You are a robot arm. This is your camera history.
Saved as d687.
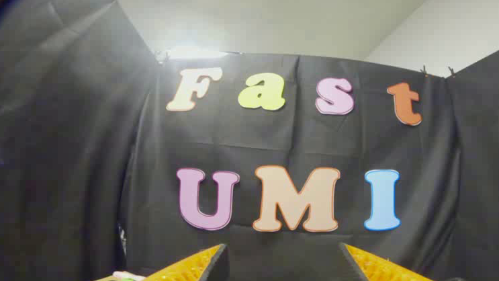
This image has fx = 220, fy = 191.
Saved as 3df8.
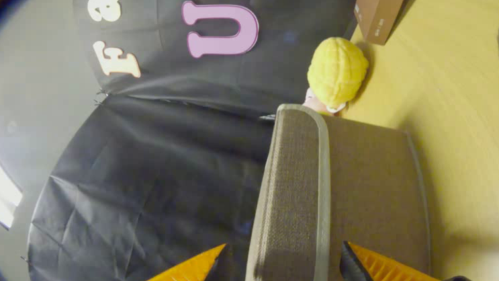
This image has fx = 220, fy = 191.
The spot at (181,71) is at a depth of 98.1 centimeters.
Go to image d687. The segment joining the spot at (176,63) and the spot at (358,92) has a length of 116.0 centimeters.
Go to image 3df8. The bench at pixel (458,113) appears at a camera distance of 15.6 centimeters.
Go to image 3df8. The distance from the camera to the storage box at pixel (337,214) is 15.5 centimeters.
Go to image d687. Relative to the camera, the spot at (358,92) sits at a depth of 100.7 centimeters.
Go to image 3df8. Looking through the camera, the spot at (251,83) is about 94.6 centimeters away.
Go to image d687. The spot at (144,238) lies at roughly 90.7 centimeters from the camera.
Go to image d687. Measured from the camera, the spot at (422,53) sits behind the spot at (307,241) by 55.6 centimeters.
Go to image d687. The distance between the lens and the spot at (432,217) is 66.0 centimeters.
